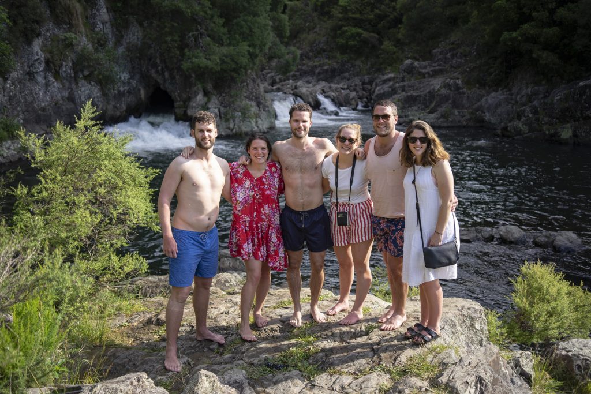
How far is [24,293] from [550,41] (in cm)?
3114

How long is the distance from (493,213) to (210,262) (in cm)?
1139

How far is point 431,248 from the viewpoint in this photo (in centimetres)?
404

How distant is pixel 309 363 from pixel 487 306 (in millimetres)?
5423

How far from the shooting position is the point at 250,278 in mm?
4641

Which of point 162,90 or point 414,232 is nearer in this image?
point 414,232

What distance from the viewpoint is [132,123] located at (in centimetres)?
2589

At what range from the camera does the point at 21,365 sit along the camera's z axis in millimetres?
3338

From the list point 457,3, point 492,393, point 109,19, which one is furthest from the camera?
point 457,3

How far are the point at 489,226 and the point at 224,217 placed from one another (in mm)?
7435

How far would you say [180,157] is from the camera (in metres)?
4.32

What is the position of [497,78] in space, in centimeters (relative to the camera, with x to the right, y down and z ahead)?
(1376, -811, 3173)

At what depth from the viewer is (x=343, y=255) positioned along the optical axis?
4844 millimetres

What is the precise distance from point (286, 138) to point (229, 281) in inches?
700

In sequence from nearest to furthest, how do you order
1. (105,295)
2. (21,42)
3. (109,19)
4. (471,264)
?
(105,295) < (471,264) < (21,42) < (109,19)

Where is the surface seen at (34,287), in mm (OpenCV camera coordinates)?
(-2498, 867, 4449)

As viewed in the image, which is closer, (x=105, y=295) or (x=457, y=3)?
(x=105, y=295)

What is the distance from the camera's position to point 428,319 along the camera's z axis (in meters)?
4.41

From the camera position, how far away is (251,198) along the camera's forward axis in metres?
4.64

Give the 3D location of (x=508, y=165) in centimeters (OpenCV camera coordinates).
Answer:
(883, -131, 1927)

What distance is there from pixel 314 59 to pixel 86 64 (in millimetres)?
34127

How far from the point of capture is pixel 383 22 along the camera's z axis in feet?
169

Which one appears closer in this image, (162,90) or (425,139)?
(425,139)
